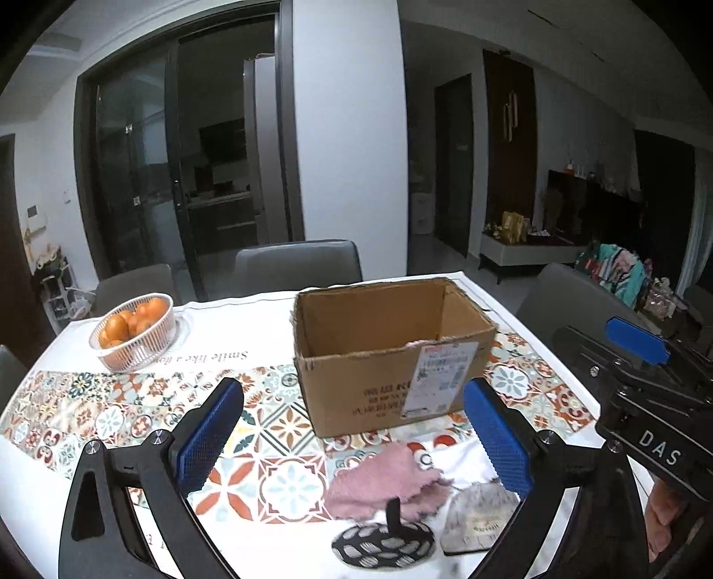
Input: At what distance from the camera does the open cardboard box at [392, 356] appear in mm? Tell me briefly.
Output: The open cardboard box at [392, 356] appears at a camera distance of 271 millimetres.
Input: Find the distance between the pink cloth at [383, 483] and the camera. I need it in mm. Tell me briefly.
Output: In this image, the depth of the pink cloth at [383, 483] is roughly 244 millimetres.
Input: How far into the scene is the point at [204, 411], counting from the camera in mm? Tell me briefly.
Output: The point at [204, 411] is at a depth of 80 millimetres.
Input: In this image, is the grey knit hat at [479, 517] over 500 millimetres away from the camera?
Output: no
